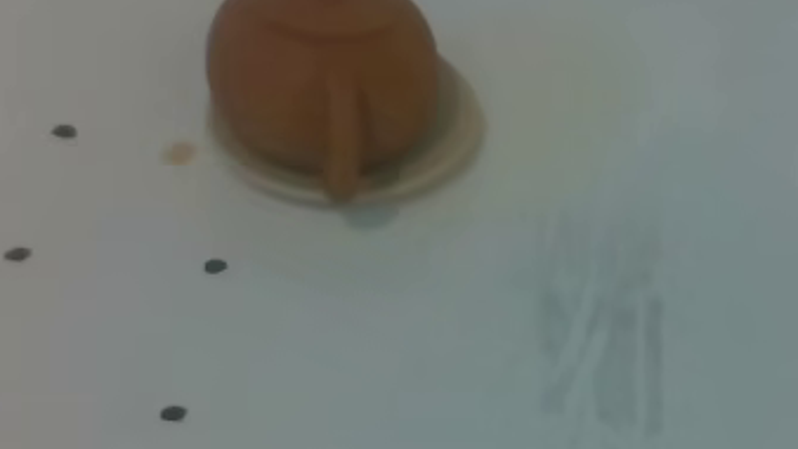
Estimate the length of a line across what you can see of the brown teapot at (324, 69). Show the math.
True size ≈ 9.0 cm
Endpoints: (223, 2), (424, 136)
Size in pixels = √((424 − 223)² + (136 − 2)²) = 242 px
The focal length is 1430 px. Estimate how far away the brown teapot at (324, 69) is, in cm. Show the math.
Distance from the camera = focal length × true size / size in pixels = 1430 × 9.0 / 242 = 53.2 cm
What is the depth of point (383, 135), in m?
0.55
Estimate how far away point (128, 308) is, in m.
0.50
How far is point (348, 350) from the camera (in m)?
0.49
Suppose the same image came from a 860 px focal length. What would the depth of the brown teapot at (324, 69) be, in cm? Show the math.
Distance from the camera = focal length × true size / size in pixels = 860 × 9.0 / 242 = 32.0 cm
